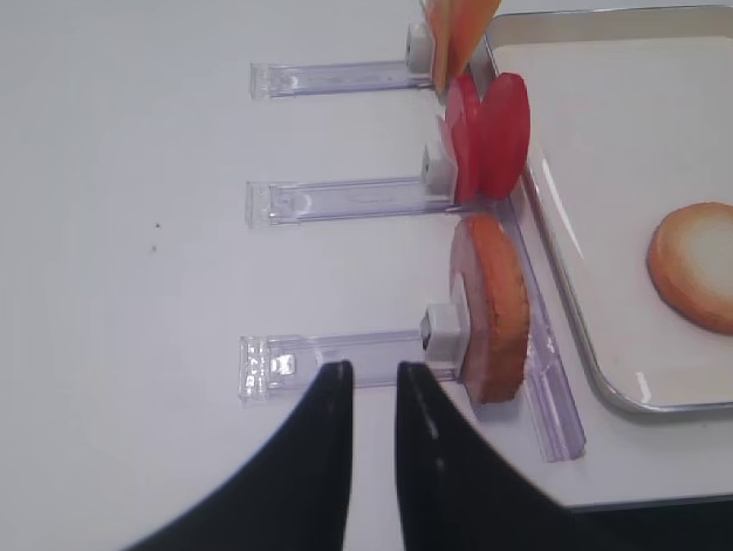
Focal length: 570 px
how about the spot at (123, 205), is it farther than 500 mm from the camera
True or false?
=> false
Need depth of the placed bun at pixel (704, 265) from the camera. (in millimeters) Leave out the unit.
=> 344
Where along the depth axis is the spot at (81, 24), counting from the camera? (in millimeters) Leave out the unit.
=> 472
